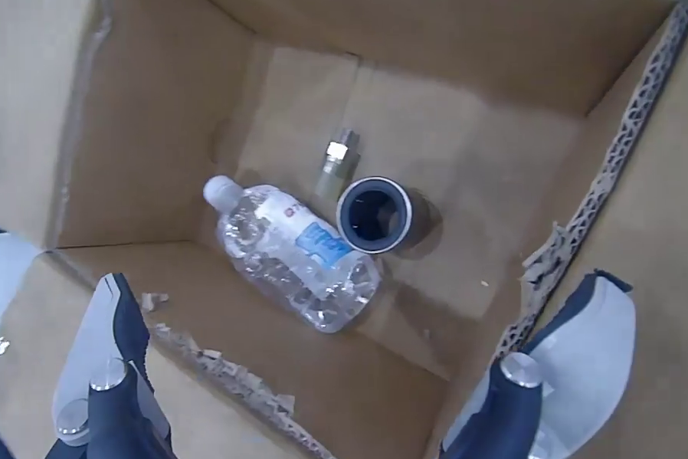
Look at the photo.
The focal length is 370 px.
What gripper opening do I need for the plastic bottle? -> About 7.9 cm
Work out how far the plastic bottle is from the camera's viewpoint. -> About 31.8 cm
